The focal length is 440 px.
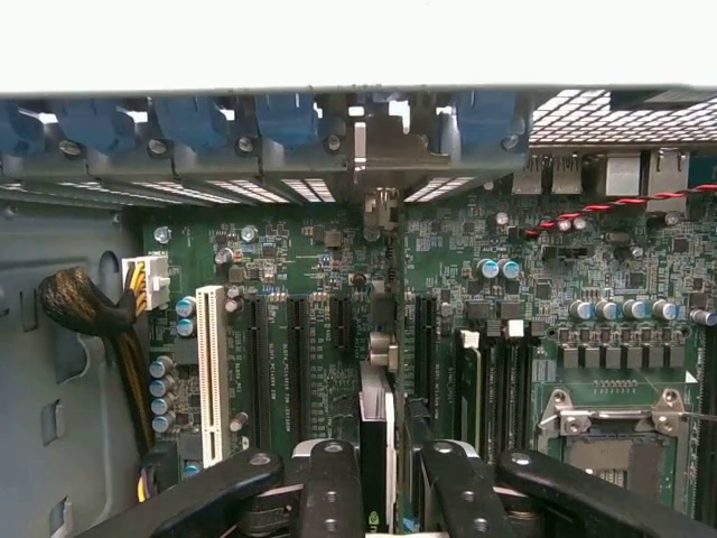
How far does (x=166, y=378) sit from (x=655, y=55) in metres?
0.22

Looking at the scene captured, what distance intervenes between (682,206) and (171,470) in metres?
0.26

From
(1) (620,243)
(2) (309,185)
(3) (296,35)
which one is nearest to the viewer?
(3) (296,35)

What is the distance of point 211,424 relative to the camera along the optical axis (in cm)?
20.7

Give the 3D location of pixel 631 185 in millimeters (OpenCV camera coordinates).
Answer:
(115, -37, 183)

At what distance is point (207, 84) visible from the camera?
61 mm

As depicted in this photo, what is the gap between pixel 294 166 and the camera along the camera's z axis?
103 mm

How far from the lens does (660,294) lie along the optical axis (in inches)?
8.46

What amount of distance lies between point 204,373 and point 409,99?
0.16 metres

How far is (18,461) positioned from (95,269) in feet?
0.25

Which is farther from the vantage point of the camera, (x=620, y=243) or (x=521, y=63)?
(x=620, y=243)

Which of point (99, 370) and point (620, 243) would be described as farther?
point (620, 243)

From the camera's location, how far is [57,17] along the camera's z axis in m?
0.06

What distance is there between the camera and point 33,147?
97 millimetres

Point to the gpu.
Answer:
[380,416]

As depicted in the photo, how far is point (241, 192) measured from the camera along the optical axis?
5.93 inches

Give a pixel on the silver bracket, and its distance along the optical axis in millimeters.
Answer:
[390, 148], 103 millimeters

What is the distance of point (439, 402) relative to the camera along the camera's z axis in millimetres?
218

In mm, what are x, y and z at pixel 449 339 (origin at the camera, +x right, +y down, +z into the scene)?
(45, 32, 216)
